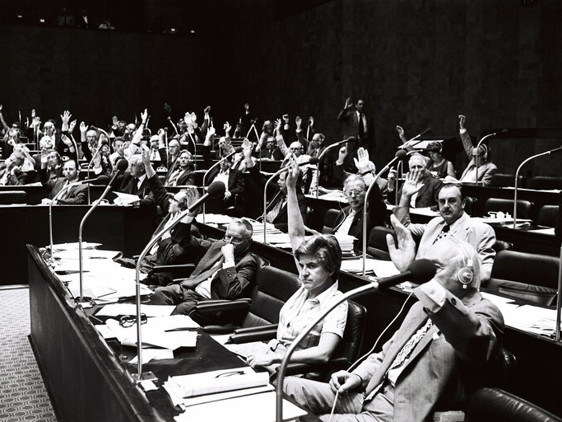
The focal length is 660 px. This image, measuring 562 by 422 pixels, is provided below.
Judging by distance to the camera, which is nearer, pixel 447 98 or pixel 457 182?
pixel 457 182

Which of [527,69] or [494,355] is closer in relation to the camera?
[494,355]

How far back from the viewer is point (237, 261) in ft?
13.3

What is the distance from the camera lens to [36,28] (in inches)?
662

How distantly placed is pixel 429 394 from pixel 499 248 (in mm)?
2326

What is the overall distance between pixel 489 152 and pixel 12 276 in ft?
21.1

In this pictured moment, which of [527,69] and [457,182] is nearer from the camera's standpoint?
[457,182]

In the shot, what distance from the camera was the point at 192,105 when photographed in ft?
62.8

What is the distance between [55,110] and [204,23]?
542cm

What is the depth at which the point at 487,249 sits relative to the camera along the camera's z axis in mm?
3909

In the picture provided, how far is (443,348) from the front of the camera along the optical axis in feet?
7.14

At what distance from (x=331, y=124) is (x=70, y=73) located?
24.0ft

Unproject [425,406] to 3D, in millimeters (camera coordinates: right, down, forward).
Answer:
(474, 640, 2159)

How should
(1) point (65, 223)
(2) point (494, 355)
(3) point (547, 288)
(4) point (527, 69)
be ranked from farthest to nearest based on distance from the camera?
1. (4) point (527, 69)
2. (1) point (65, 223)
3. (3) point (547, 288)
4. (2) point (494, 355)

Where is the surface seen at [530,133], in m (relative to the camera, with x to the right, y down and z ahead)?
(3.72, -1.15, 9.85)

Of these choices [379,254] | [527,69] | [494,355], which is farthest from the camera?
[527,69]

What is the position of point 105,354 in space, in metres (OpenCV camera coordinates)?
(-0.66, 0.54, 2.47)

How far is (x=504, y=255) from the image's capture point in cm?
345

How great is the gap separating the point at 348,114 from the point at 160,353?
37.0 feet

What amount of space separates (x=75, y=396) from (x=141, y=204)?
4274 mm

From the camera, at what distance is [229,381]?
2.05m

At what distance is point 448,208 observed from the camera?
3.92 m

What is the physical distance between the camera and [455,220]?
13.0 ft
